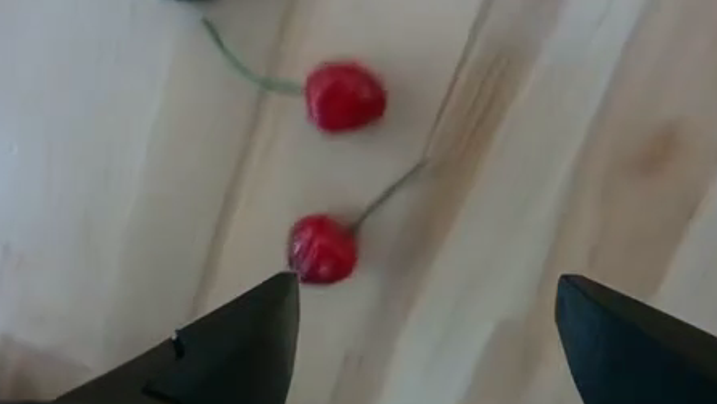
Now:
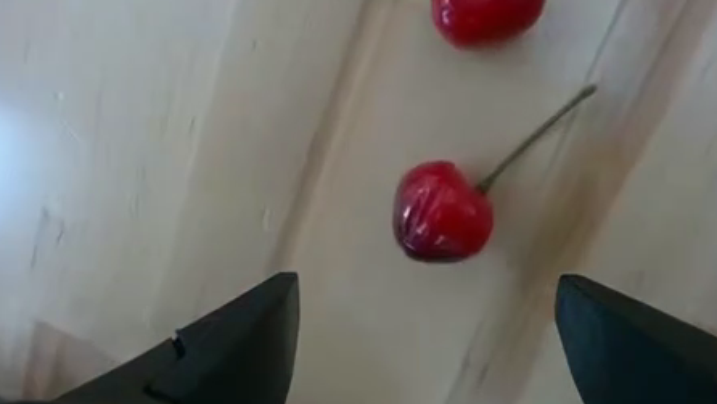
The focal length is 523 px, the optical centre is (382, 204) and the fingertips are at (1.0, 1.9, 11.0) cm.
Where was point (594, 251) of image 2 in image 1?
[435, 270]
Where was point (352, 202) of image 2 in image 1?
[258, 239]
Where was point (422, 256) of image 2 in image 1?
[306, 282]
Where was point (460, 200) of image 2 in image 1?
[333, 241]
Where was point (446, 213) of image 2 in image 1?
[322, 251]
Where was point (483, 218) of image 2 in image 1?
[350, 253]
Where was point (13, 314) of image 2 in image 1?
out of view
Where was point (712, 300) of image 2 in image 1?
[518, 302]
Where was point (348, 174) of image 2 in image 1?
[253, 218]
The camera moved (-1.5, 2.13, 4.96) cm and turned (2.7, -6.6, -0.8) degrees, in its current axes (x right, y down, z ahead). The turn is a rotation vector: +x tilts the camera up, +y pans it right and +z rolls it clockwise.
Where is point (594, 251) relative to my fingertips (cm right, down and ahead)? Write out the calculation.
Match in image 1: (435, 270)
Lens distortion: small
Corrected for the turn = (435, 270) rotated by (-2.7, 6.6, 0.8) degrees = (496, 298)
Shift in x = 496 - 594 = -98 px
Pixels from centre = 496 - 382 = 114 px
Depth = (focal length * move right - pixels from centre * move ahead) / shift = (523 * (-1.5) - 114 * 4.96) / (-98) = (-784.5 - 565.44) / (-98) = -1349.94 / (-98) = 13.8 cm
Right of the camera = (x - centre x) * depth / focal length = (594 - 382) * 13.8 / 523 = 5.6 cm
Down from the camera = (y - centre y) * depth / focal length = (251 - 204) * 13.8 / 523 = 1.2 cm
From the fingertips = (right, down, depth) - fingertips = (5.6, 1.2, 13.8) - (1.0, 1.9, 11.0) = (4.6, -0.7, 2.8) cm
Between the fingers? no
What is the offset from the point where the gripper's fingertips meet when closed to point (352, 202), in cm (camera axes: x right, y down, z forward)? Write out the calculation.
Match in image 1: (258, 239)
Lens distortion: small
Corrected for the turn = (258, 239) rotated by (-2.7, 6.6, 0.8) degrees = (319, 262)
Shift in y = 262 - 202 = 60 px
Pixels from centre = 262 - 204 = 58 px
Depth = (focal length * move down - pixels from centre * move ahead) / shift = (523 * 2.13 - 58 * 4.96) / 60 = (1113.99 - 287.68) / 60 = 826.31 / 60 = 13.8 cm
Right of the camera = (x - centre x) * depth / focal length = (352 - 382) * 13.8 / 523 = -0.8 cm
Down from the camera = (y - centre y) * depth / focal length = (202 - 204) * 13.8 / 523 = -0.1 cm
From the fingertips = (right, down, depth) - fingertips = (-0.8, -0.1, 13.8) - (1.0, 1.9, 11.0) = (-1.8, -2.0, 2.8) cm
Between the fingers? no
